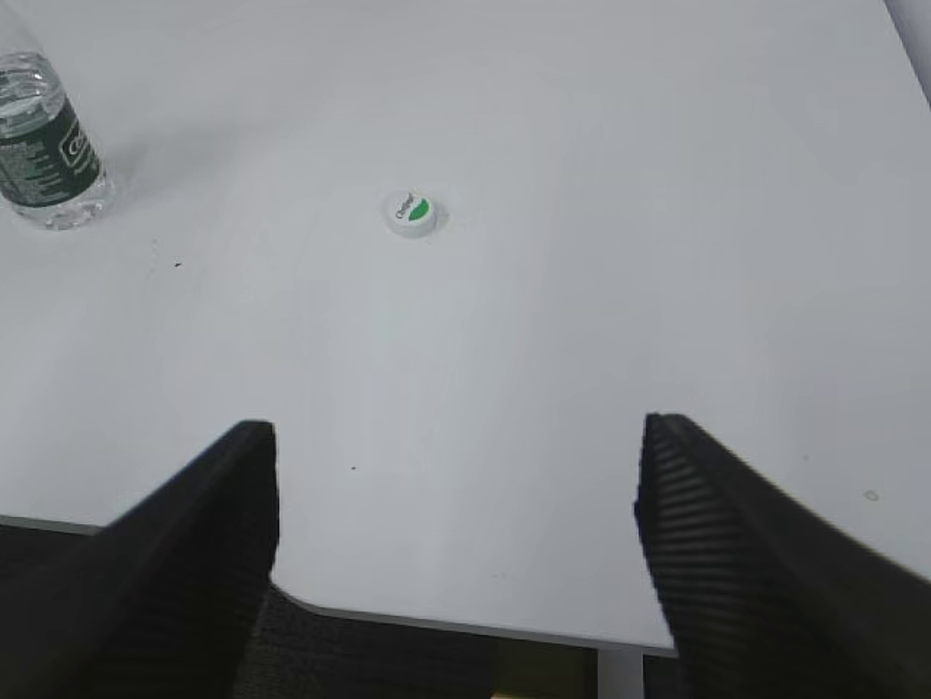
Q1. How big is the sideways gap from the hand to the bottle, and which way (inches)?
A1. Left 8.9 inches

Q2. What advance is still needed to bring the fingertips level with the bottle (inches)?
A2. About 12.5 inches

